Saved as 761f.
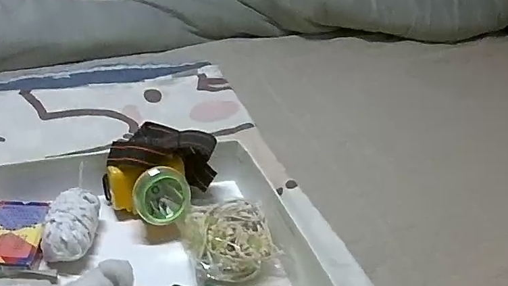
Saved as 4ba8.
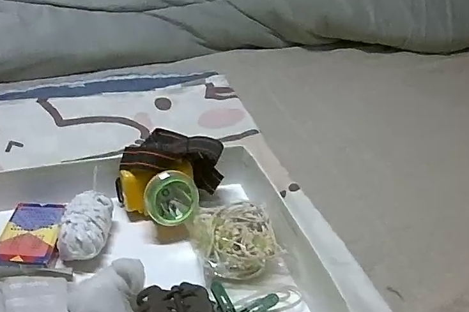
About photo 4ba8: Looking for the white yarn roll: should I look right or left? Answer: Left
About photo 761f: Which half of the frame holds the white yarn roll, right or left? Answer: Left
